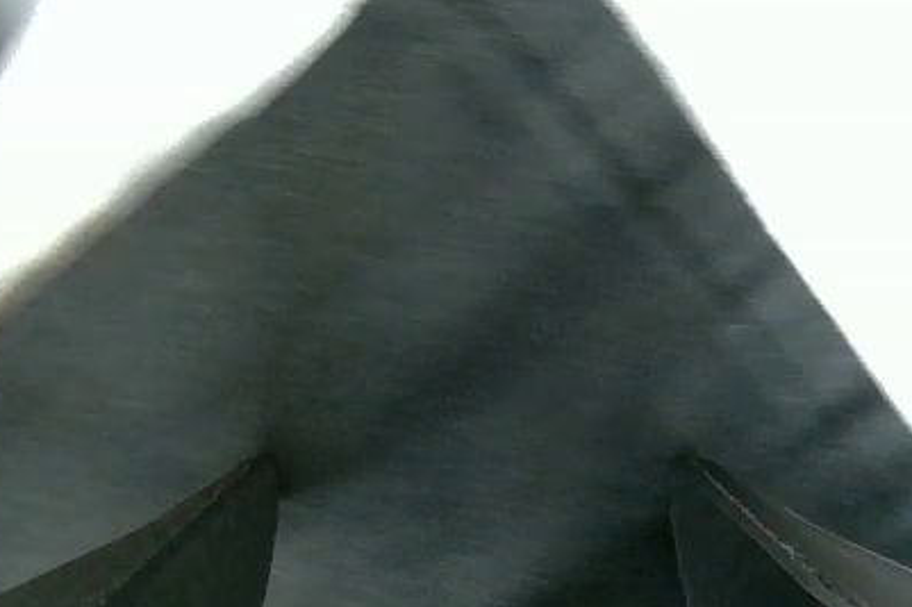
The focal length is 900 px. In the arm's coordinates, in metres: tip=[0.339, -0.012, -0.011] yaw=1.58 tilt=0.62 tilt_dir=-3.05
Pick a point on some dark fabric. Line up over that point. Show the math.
Dark fabric: at (467, 283)
Going straight down, the gripper lands at: (475, 481)
Error right in the image ~ -0.002 m
Error up in the image ~ 0.034 m
Image right, in the arm's axes = (cos(yaw), sin(yaw)) = (cos(1.58), sin(1.58)) = (-0.009, 1.000)
Image up, in the arm's axes = (-sin(yaw), cos(yaw)) = (-1.000, -0.009)
Move = error right * image right + error up * image up = -0.002 * (-0.009, 1.000) + 0.034 * (-1.000, -0.009) = (-0.034, -0.002) m
Target = tip + move = (0.339, -0.012) + (-0.034, -0.002) = (0.305, -0.014) m
Distance to move = sqrt((-0.034)**2 + (-0.002)**2) = 0.034 m
Lined up to begin with (within 0.02 m)? 0.034 >= 0.02, so no
